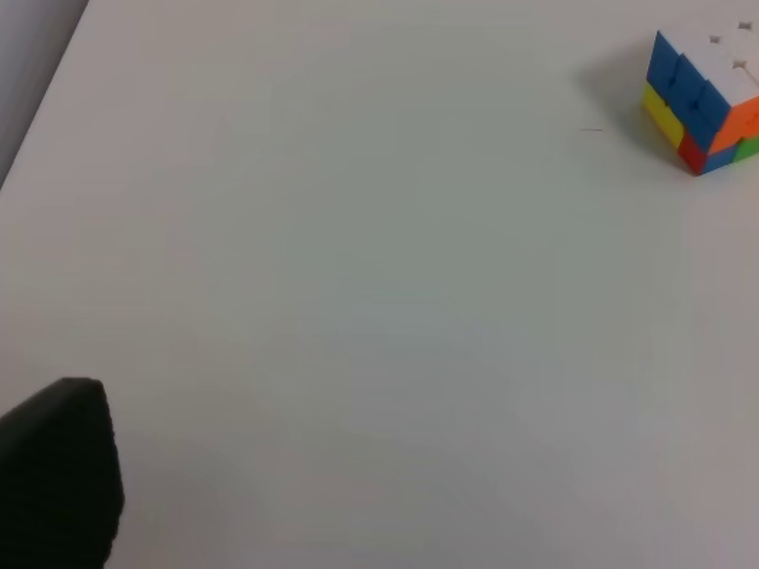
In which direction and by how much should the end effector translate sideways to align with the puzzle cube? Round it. right: 13 cm
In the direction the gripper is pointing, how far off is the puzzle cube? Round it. approx. 29 cm
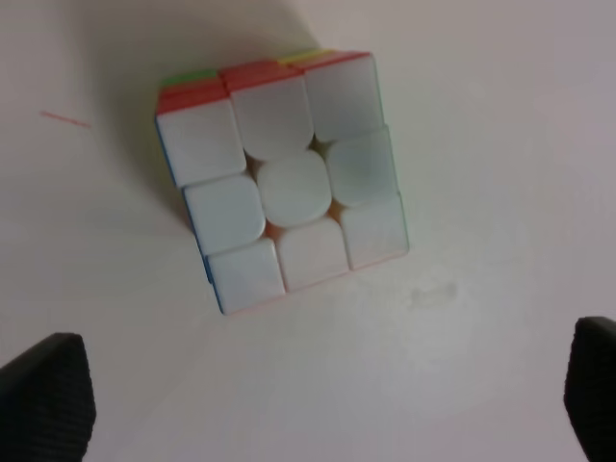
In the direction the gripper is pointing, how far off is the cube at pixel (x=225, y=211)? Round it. approx. 4 cm
